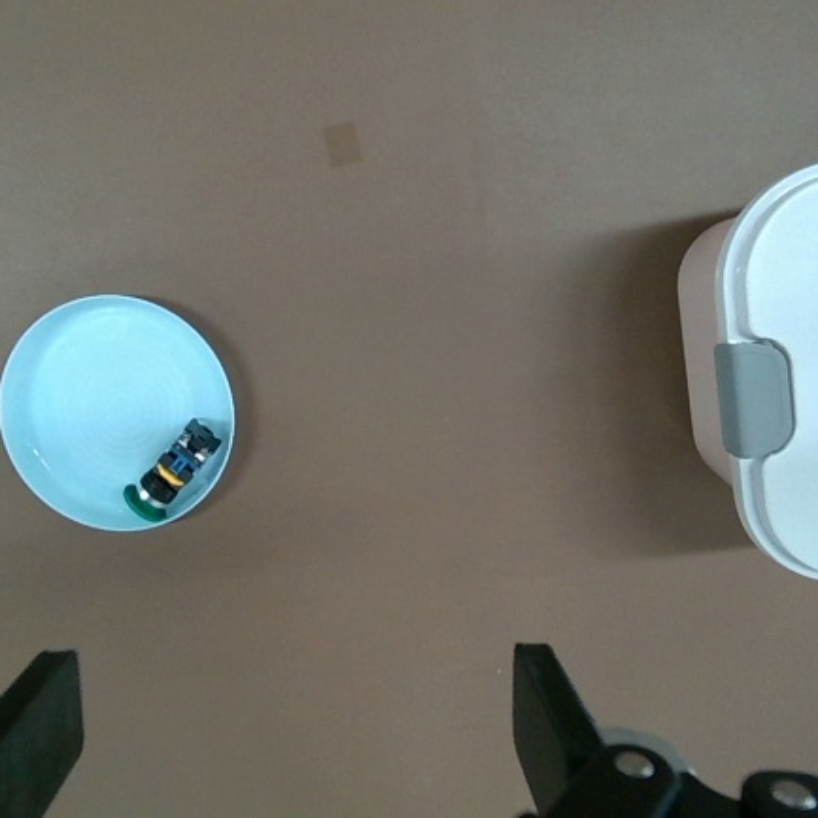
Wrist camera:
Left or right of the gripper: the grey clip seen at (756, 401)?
right
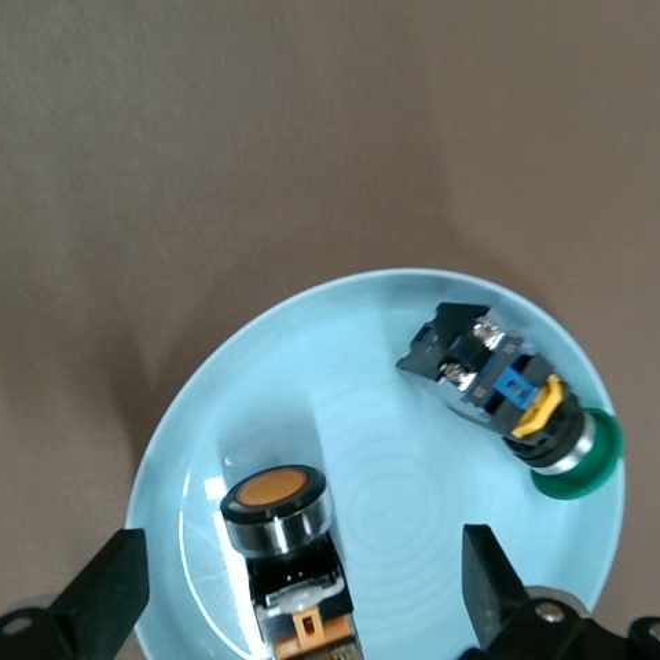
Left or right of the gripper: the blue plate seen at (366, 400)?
right
